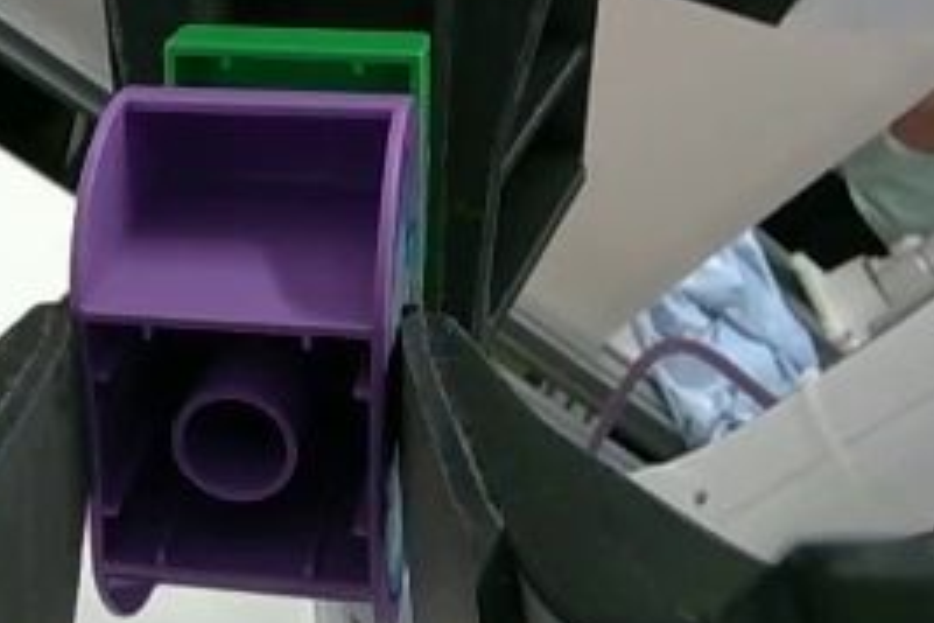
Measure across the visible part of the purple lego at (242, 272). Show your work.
Physical size: about 5.2 cm
Endpoints: (227, 587), (251, 91)
Size in the image = sqrt((251 - 227)^2 + (587 - 91)^2) = 497 px
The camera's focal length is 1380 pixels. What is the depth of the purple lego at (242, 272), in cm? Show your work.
Depth = focal length * physical size / size in the image = 1380 * 5.2 / 497 = 14.4 cm
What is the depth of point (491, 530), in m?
0.085
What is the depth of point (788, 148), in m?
0.923
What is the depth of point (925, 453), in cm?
45.6
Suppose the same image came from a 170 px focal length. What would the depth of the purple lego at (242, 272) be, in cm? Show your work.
Depth = focal length * physical size / size in the image = 170 * 5.2 / 497 = 1.8 cm
